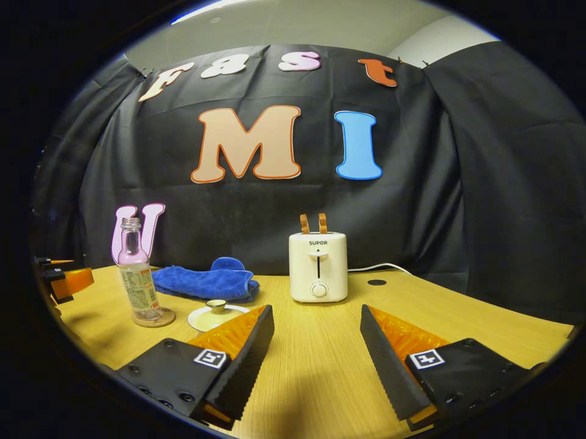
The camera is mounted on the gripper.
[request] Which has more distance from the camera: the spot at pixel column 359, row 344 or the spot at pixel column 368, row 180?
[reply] The spot at pixel column 368, row 180
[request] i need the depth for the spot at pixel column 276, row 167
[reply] 26.6 inches
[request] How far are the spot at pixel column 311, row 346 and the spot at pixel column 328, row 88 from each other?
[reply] 38.9 inches
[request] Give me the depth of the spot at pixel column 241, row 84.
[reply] 26.3 inches
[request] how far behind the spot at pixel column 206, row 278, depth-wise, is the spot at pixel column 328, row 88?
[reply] 7.4 inches
